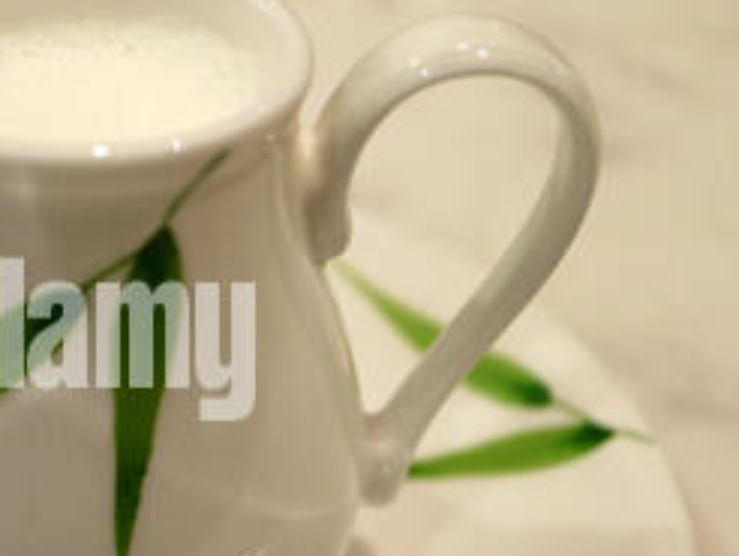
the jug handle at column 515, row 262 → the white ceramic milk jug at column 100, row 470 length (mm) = 60
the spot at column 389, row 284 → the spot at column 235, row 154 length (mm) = 110
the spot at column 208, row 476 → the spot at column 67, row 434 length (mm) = 18
